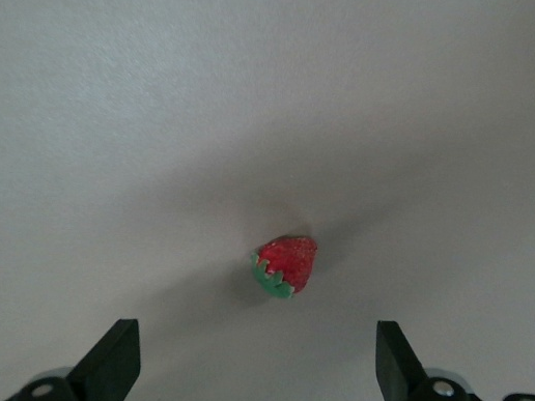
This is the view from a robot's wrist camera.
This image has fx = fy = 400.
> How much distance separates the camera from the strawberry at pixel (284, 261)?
That's 20 centimetres.
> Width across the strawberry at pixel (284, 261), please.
That'd be about 3 centimetres.
